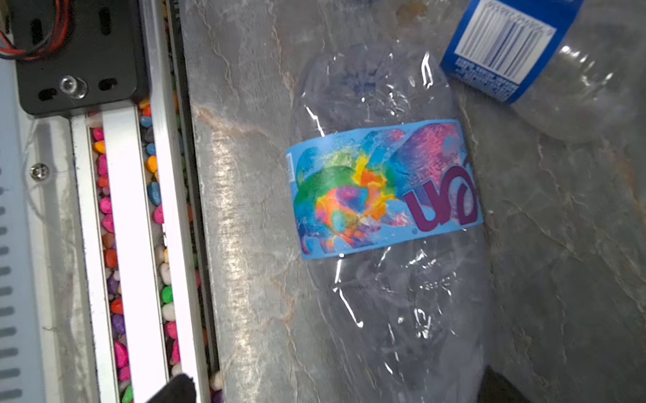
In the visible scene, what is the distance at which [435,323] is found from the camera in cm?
14.6

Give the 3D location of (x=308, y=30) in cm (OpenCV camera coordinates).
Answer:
(-0.8, -9.6, 20.1)

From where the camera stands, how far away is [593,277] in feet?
0.602

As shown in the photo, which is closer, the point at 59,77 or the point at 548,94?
the point at 548,94

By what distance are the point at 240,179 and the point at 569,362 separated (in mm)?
211

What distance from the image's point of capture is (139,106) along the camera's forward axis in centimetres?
20.6

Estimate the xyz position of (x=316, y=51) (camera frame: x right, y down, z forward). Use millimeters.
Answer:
(-3, -84, 200)

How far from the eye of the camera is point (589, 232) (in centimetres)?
18.5

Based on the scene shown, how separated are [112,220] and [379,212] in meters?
0.165

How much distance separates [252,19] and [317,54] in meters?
0.044

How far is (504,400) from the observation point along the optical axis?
0.257 feet

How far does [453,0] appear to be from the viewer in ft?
0.484

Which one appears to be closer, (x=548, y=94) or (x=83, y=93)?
(x=548, y=94)

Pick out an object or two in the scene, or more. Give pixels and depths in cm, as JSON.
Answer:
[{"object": "rainbow bottle", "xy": [386, 204], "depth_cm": 14.0}]

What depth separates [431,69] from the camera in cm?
15.3

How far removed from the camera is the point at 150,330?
0.656 feet

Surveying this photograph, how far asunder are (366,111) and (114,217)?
16.1 cm
